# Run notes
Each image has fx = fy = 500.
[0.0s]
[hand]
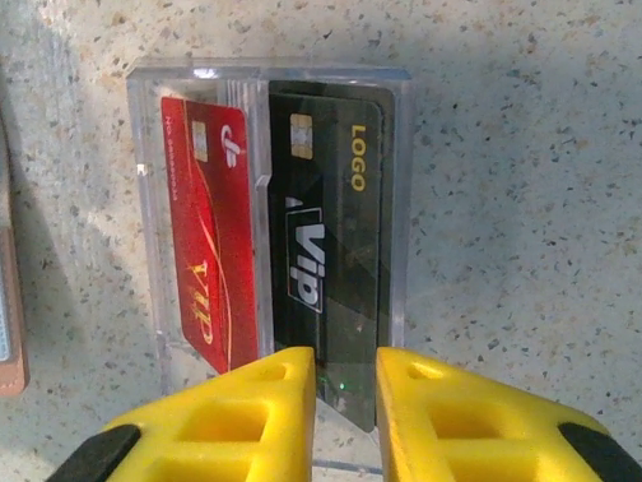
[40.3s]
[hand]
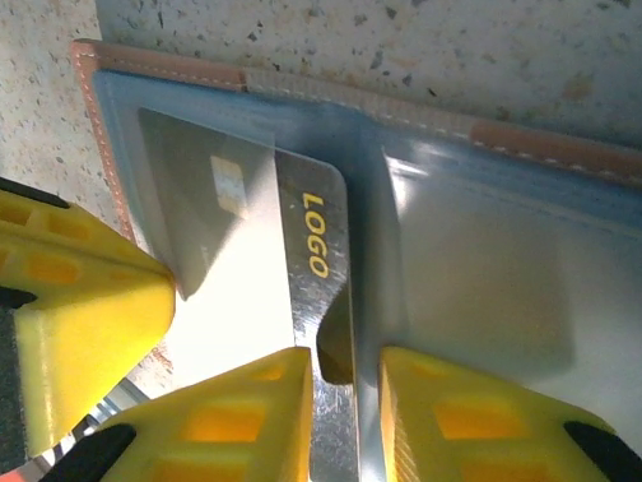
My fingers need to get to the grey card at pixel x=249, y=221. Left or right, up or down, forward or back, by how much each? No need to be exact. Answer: Left 2 cm, up 2 cm, forward 2 cm
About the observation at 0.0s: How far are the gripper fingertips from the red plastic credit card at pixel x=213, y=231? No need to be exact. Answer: Approx. 7 cm
